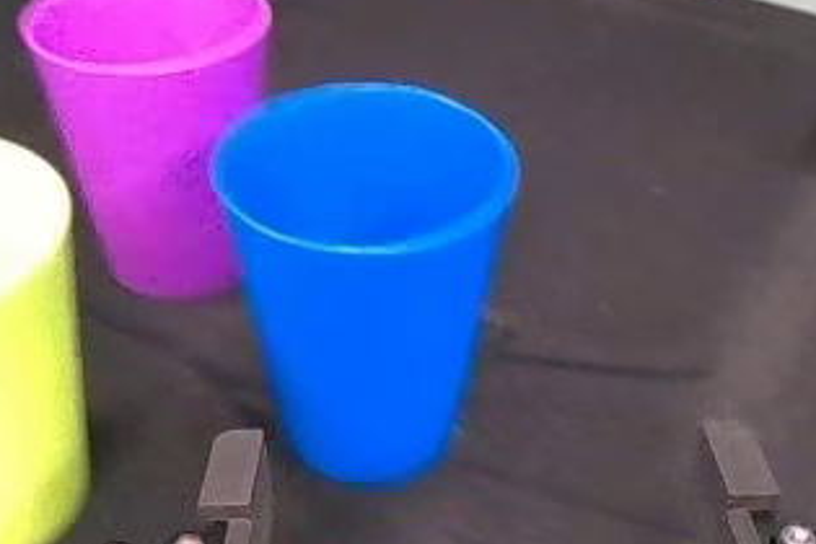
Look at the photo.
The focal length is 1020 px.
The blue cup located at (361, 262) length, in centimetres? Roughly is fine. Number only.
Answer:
9
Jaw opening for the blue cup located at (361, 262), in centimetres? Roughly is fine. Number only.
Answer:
5
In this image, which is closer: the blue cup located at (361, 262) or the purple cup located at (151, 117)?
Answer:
blue cup
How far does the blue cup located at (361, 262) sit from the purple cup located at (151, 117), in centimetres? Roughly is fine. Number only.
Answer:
9
